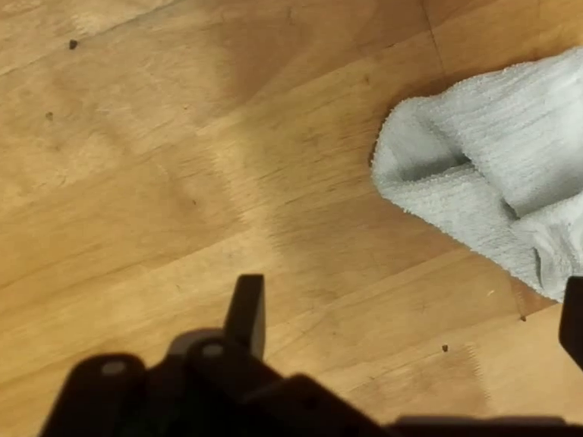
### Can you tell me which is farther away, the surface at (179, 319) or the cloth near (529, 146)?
The surface at (179, 319).

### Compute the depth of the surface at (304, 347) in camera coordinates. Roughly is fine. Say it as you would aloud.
Seventeen inches.

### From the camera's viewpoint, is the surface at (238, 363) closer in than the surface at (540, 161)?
Yes.

